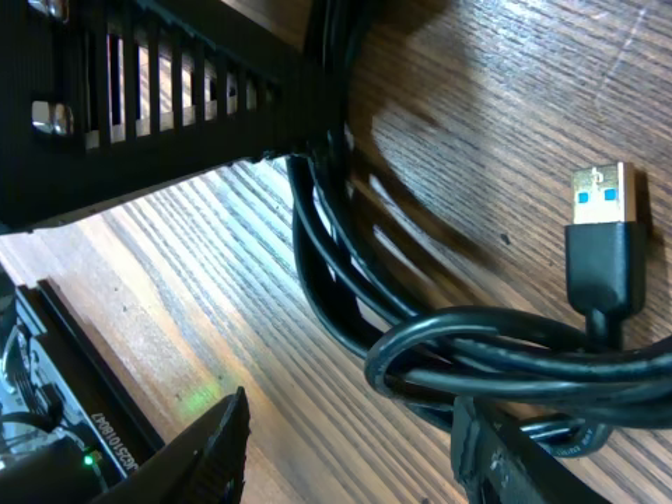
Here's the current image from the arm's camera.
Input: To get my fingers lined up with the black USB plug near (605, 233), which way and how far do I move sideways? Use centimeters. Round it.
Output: Right by 5 cm.
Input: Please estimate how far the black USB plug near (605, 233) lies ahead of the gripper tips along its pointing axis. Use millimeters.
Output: Around 15 mm.
